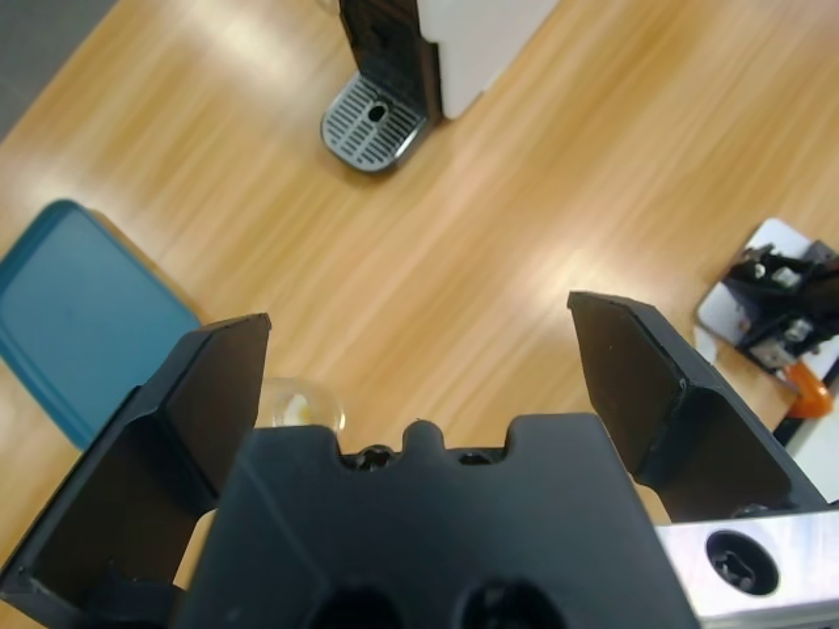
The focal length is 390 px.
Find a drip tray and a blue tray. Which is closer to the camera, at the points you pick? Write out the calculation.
Drip tray: at (371, 130), depth ≈ 34.9 cm
Blue tray: at (92, 321), depth ≈ 38.5 cm
Comparison: 34.9 < 38.5
Closer: drip tray
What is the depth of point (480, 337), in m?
0.345
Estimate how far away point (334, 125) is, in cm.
35.2
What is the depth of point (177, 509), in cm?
8.2
